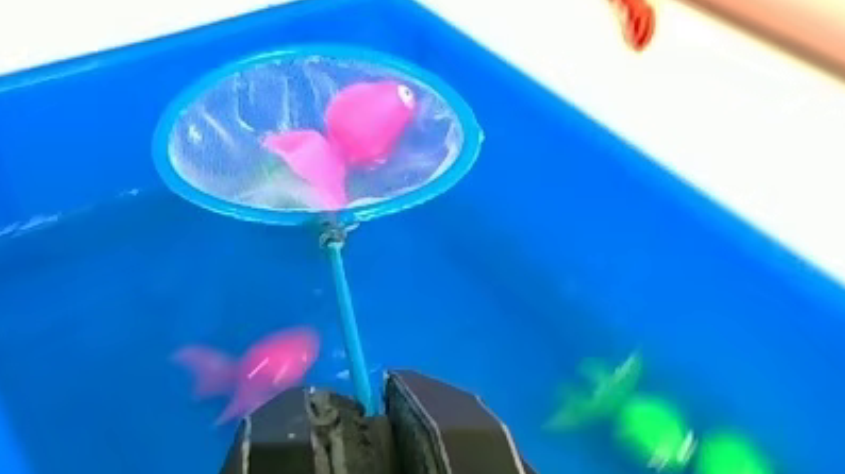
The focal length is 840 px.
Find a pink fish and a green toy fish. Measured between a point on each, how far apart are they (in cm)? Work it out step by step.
Pink fish: pixel (282, 358), depth ≈ 22.8 cm
Green toy fish: pixel (731, 472), depth ≈ 20.3 cm
Difference in the image plane ≈ 11.4 cm
Depth difference = 22.8 - 20.3 = 2.5 cm
Straight-line distance = sqrt(difference in the image plane^2 + depth difference^2) = sqrt(11.4^2 + 2.5^2) = 11.7 cm
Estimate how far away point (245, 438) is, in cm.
7.6
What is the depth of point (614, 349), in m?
0.229
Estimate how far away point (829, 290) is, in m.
0.188
